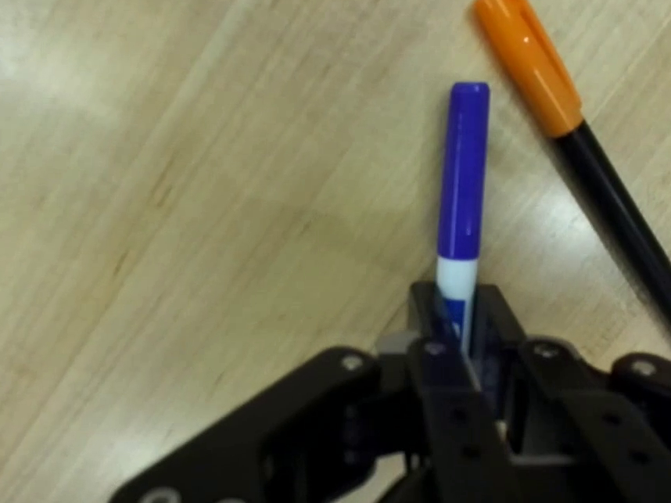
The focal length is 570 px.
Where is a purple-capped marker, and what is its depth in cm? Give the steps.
Pixel: (463, 174)
Edge pixels: (438, 214), (481, 217)
Size in pixels = √((481 − 438)² + (217 − 214)²) = 43 px
Actual size ≈ 1.1 cm
Depth = focal length × actual size ÷ size in pixels = 570 × 1.1 ÷ 43 = 14.6 cm
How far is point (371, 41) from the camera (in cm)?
14.7
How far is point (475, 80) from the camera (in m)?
0.15
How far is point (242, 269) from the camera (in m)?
0.16
